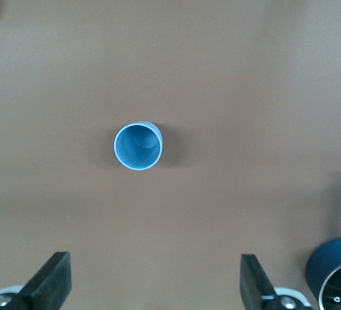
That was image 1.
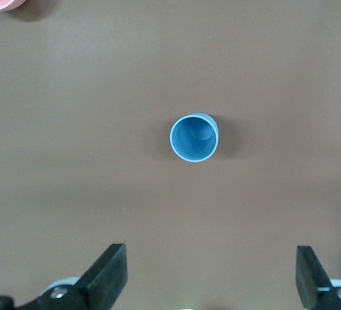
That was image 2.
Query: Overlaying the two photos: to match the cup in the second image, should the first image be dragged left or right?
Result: right
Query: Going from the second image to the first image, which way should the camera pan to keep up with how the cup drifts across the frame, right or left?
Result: left
